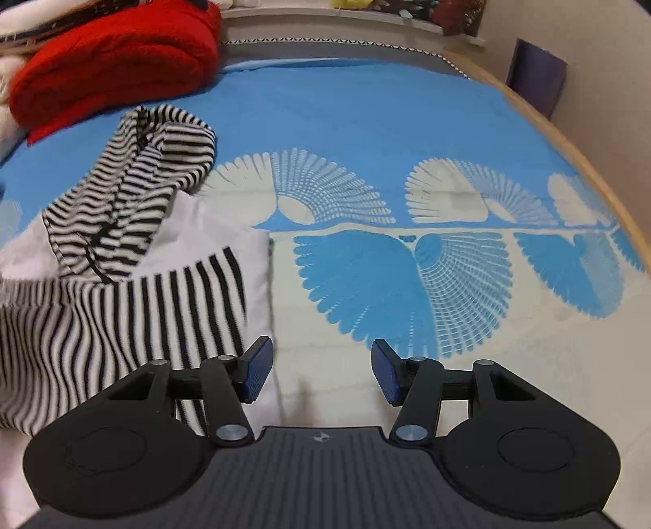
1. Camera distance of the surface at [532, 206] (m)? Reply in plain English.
Looks like 0.401 m.
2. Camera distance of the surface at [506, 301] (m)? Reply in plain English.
Looks like 0.298 m.
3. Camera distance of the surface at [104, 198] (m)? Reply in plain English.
Looks like 0.331 m.
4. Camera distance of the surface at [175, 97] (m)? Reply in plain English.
Looks like 0.549 m.
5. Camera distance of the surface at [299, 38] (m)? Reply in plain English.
Looks like 0.839 m.
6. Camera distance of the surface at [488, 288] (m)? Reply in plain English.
Looks like 0.305 m.
